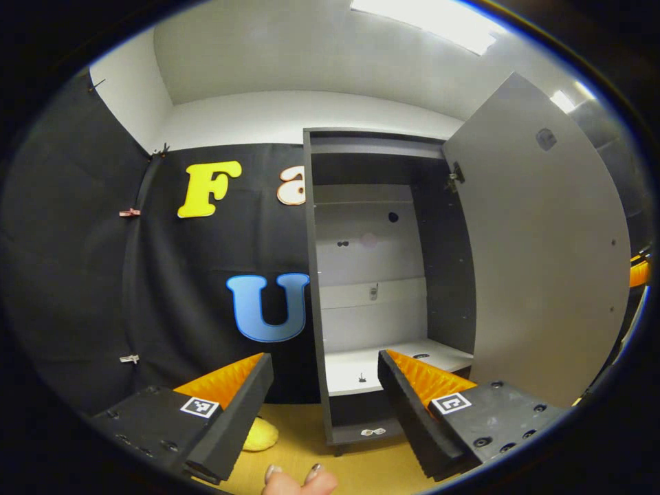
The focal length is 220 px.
The spot at pixel (469, 279) further away than the spot at pixel (500, 227)? (yes/no)
Answer:
Yes.
The spot at pixel (456, 190) further away than the spot at pixel (300, 394)? (yes/no)
Answer:
No.
The spot at pixel (427, 129) further away than the spot at pixel (259, 228)? (yes/no)
Answer:
Yes.
Give me the range from the camera to the spot at pixel (296, 161).
Answer:
It's 1.005 meters away.
Now find how far the spot at pixel (427, 129) is from the spot at pixel (500, 227).
Answer:
About 1.527 meters apart.
